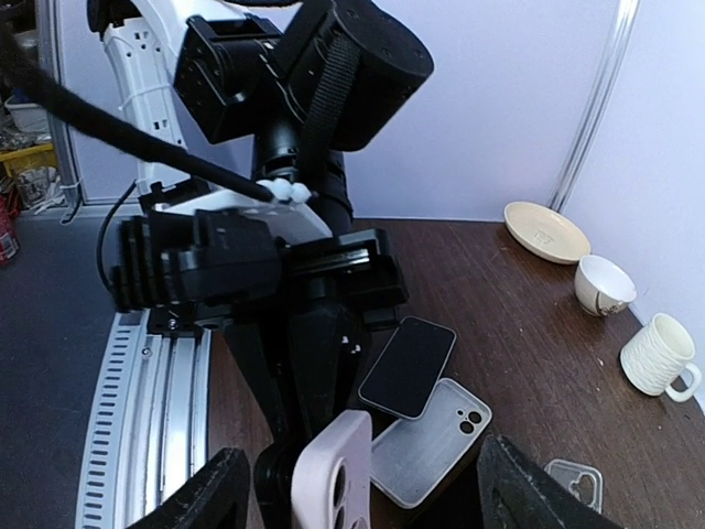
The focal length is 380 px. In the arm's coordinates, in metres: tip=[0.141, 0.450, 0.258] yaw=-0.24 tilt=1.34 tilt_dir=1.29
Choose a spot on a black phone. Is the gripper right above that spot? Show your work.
Black phone: at (398, 386)
Going straight down, the gripper lands at: (347, 499)
Gap right in the picture ≈ 0.073 m
Gap up in the picture ≈ 0.184 m
Picture right, in the arm's axes = (cos(yaw), sin(yaw)) = (cos(-0.24), sin(-0.24)) = (0.971, -0.238)
Picture up, in the arm's axes = (-sin(yaw), cos(yaw)) = (0.238, 0.971)
Move = gap right × picture right + gap up × picture up = 0.073 × (0.971, -0.238) + 0.184 × (0.238, 0.971) = (0.115, 0.161) m
New position = tip + move = (0.141, 0.450) + (0.115, 0.161) = (0.256, 0.611) m
Distance to move = √(0.115² + 0.161²) = 0.198 m
Lined up (within 0.02 m)? 0.198 ≥ 0.02, so no
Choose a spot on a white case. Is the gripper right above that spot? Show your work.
White case: at (414, 452)
Going straight down, the gripper lands at: (347, 499)
Gap right in the picture ≈ 0.089 m
Gap up in the picture ≈ 0.112 m
Picture right, in the arm's axes = (cos(yaw), sin(yaw)) = (cos(-0.24), sin(-0.24)) = (0.971, -0.238)
Picture up, in the arm's axes = (-sin(yaw), cos(yaw)) = (0.238, 0.971)
Move = gap right × picture right + gap up × picture up = 0.089 × (0.971, -0.238) + 0.112 × (0.238, 0.971) = (0.113, 0.088) m
New position = tip + move = (0.141, 0.450) + (0.113, 0.088) = (0.254, 0.538) m
Distance to move = √(0.113² + 0.088²) = 0.143 m
Lined up (within 0.02 m)? 0.143 ≥ 0.02, so no
